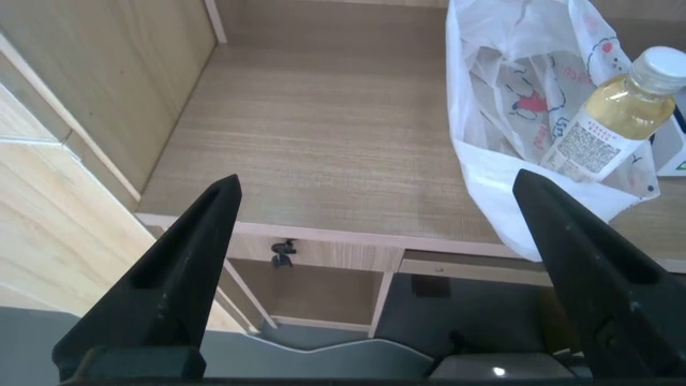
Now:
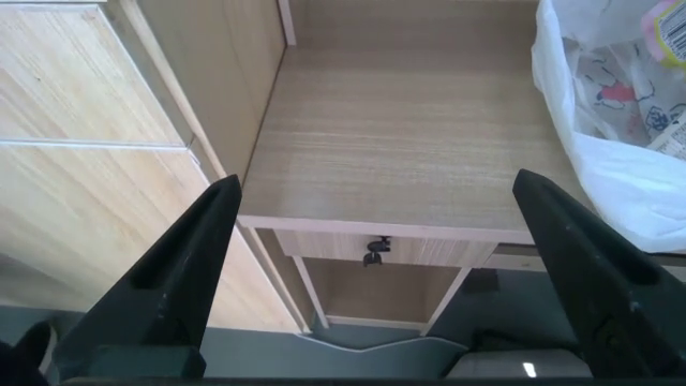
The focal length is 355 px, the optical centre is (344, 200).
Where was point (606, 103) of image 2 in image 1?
[520, 113]
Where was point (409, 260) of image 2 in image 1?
[325, 262]
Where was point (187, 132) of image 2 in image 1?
[60, 127]
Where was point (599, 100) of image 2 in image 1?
[514, 110]
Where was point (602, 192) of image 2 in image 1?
[486, 200]
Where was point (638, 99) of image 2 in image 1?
[549, 109]
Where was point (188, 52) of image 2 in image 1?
[54, 45]
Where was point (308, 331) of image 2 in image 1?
[255, 331]
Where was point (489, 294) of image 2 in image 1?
[439, 297]
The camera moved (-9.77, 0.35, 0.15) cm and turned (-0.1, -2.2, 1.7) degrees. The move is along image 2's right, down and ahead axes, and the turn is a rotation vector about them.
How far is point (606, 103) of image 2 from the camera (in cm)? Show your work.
In image 1: (520, 113)
Lens distortion: small
Without the rotation = (520, 113) rotated by (0.1, 2.2, -1.7) degrees = (535, 105)
Disparity in x = 535 - 606 = -71 px
Pixels from centre = 535 - 344 = 191 px
Depth = (focal length * move right - pixels from centre * move ahead) / disparity = (355 * (-9.77) - 191 * 0.15) / (-71) = (-3468.35 - 28.65) / (-71) = -3497 / (-71) = 49.3 cm
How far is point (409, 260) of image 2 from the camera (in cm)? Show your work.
In image 1: (325, 262)
Lens distortion: small
Without the rotation = (325, 262) rotated by (0.1, 2.2, -1.7) degrees = (340, 262)
Disparity in x = 340 - 409 = -69 px
Pixels from centre = 340 - 344 = -4 px
Depth = (focal length * move right - pixels from centre * move ahead) / disparity = (355 * (-9.77) - (-4) * 0.15) / (-69) = (-3468.35 - (-0.6)) / (-69) = -3467.75 / (-69) = 50.3 cm
